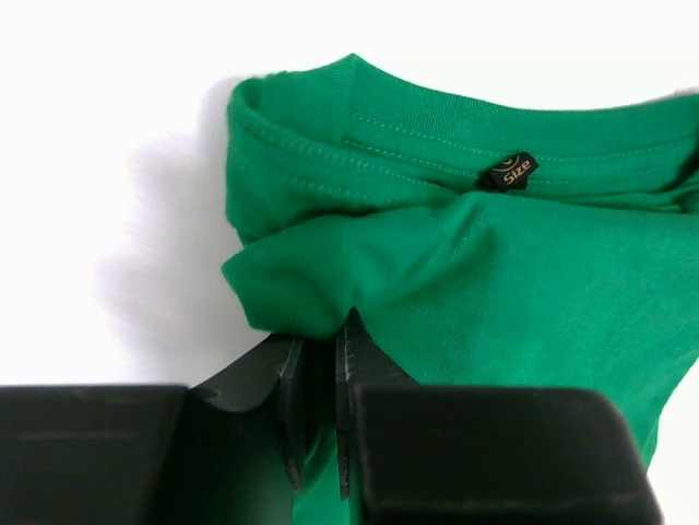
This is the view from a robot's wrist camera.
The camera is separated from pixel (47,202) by 5 inches.
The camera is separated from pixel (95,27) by 5 inches.
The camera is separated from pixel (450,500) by 1 inch.
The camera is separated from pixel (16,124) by 5 inches.
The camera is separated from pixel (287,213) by 5 inches.
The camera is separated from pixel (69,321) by 6 inches.
